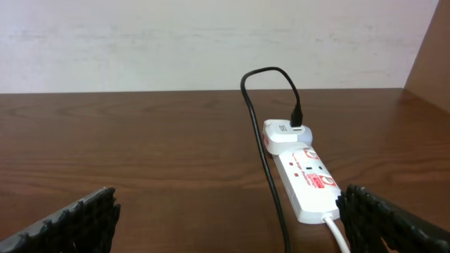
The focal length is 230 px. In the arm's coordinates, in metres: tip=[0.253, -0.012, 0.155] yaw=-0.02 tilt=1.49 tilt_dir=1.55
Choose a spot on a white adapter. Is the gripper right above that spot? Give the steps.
White adapter: pixel (313, 190)
Spot straight below the gripper: below the image
Error right in the image ~ 0.111 m
Error up in the image ~ 0.143 m
Image right, in the arm's axes = (cos(yaw), sin(yaw)) = (cos(-0.02), sin(-0.02)) = (1.000, -0.020)
Image up, in the arm's axes = (-sin(yaw), cos(yaw)) = (0.020, 1.000)
Move = error right * image right + error up * image up = 0.111 * (1.000, -0.020) + 0.143 * (0.020, 1.000) = (0.114, 0.141) m
Goal = tip + move = (0.253, -0.012) + (0.114, 0.141) = (0.367, 0.129) m
Length of the move = sqrt(0.114**2 + 0.141**2) = 0.181 m
Lined up (within 0.02 m)? 0.181 >= 0.02, so no
